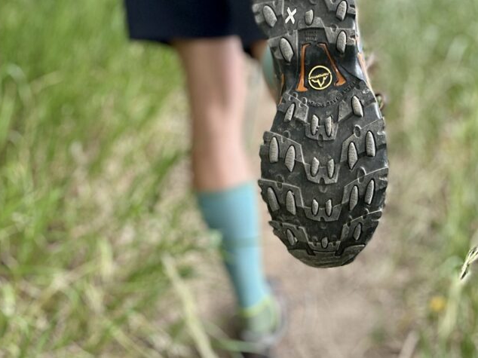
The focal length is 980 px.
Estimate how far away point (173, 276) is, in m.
1.44
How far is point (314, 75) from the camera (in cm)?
94.8
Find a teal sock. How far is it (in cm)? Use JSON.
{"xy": [237, 238], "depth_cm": 147.6}
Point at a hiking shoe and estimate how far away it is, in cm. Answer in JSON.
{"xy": [318, 108], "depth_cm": 93.1}
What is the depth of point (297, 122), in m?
0.93
